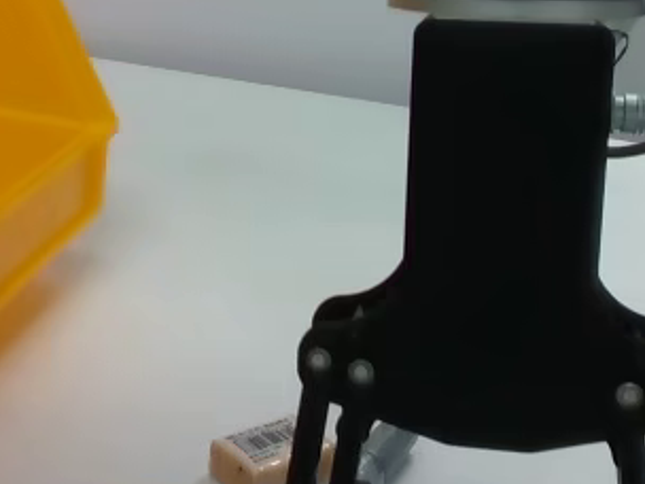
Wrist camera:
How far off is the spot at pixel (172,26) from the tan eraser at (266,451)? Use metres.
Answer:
The Euclidean distance from the tan eraser at (266,451) to the spot at pixel (172,26) measures 0.502 m.
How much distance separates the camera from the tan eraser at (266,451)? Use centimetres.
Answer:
The range from the camera to the tan eraser at (266,451) is 38.6 cm.
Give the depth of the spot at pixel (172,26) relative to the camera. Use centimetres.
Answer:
The distance between the lens and the spot at pixel (172,26) is 83.8 cm.
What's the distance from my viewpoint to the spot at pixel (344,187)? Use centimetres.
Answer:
In this image, the depth of the spot at pixel (344,187) is roughly 64.7 cm.
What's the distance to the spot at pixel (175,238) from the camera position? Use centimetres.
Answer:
The range from the camera to the spot at pixel (175,238) is 56.2 cm.
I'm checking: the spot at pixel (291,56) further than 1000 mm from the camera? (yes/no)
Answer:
No.
